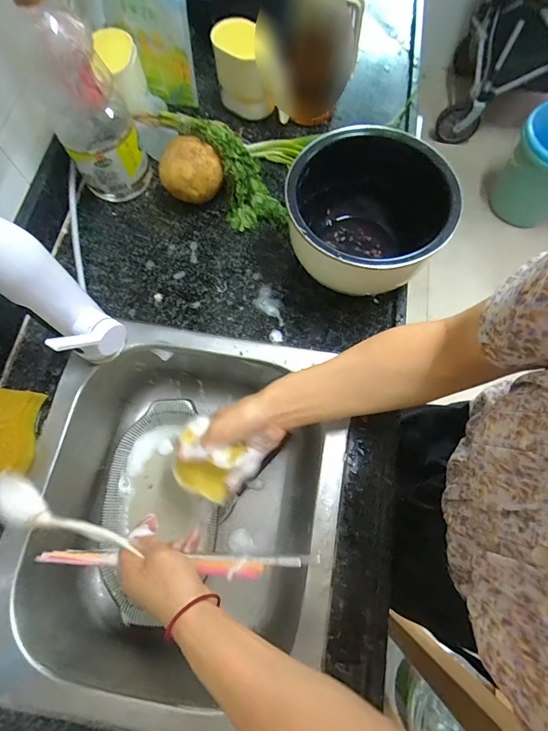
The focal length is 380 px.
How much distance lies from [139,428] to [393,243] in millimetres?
480

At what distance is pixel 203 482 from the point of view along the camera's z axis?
441mm

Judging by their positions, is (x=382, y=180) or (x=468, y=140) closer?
(x=382, y=180)

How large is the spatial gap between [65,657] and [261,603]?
24.8 cm

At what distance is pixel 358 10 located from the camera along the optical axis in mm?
513

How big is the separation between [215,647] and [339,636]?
16.4 cm

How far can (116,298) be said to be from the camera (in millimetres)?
536

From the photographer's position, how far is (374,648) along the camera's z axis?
395 mm

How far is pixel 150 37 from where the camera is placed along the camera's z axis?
22.59 inches

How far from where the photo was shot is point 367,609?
1.340 feet

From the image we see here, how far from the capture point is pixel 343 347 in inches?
19.99

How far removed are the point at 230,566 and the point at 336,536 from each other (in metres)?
0.126

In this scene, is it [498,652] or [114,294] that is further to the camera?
[114,294]

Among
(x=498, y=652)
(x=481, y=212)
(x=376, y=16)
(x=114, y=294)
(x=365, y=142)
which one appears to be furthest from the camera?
(x=481, y=212)

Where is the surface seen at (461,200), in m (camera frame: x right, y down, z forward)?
(0.215, -0.189, 0.433)

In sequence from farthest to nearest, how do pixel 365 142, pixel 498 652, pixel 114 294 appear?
pixel 114 294 > pixel 365 142 > pixel 498 652

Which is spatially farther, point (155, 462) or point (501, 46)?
point (501, 46)

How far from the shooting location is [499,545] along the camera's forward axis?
0.802 feet

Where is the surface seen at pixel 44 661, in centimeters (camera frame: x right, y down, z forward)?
(-24.5, 31.6, 40.2)

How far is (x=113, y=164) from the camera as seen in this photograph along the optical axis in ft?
1.721

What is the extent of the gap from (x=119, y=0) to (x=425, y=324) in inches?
25.18

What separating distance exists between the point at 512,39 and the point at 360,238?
153.5 cm

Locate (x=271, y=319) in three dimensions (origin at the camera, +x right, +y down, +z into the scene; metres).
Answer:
(-0.004, -0.064, 0.523)
